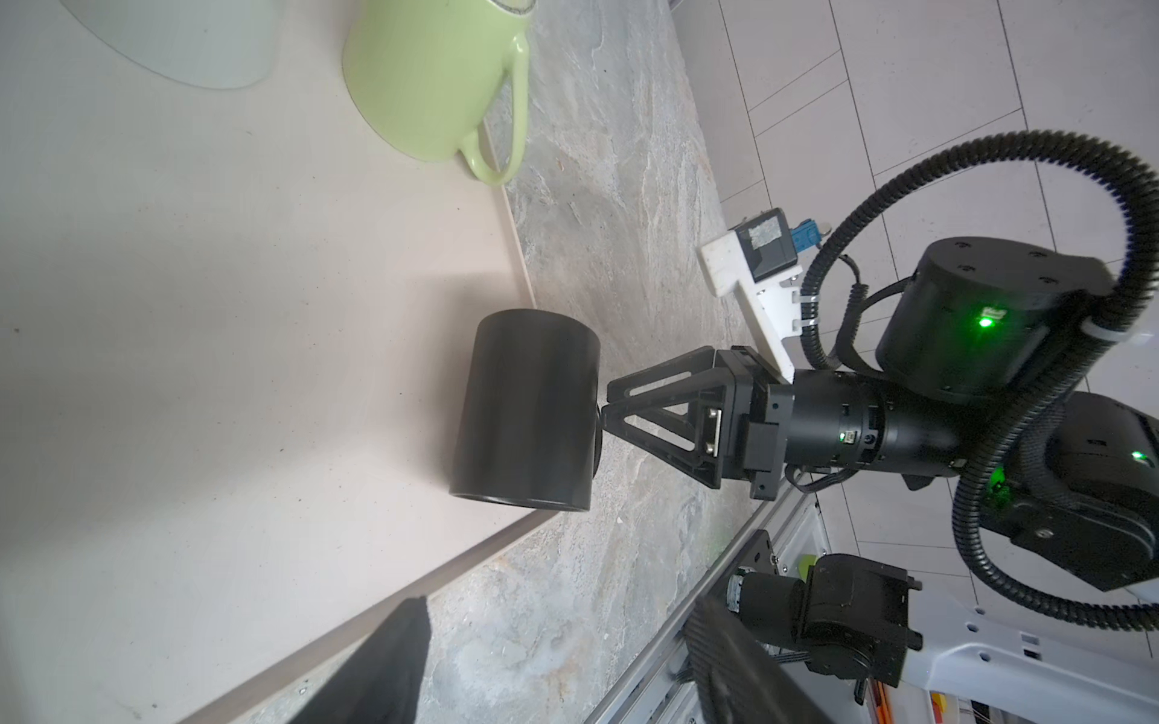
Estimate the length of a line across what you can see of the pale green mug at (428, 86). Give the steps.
Real size ~ 10.9 cm
Opposite edges: (346, 82), (527, 93)
Apparent size = sqrt((527 - 346)**2 + (93 - 82)**2) = 181 px
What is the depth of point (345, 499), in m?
0.212
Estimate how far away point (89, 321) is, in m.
0.161
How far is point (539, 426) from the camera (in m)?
0.211
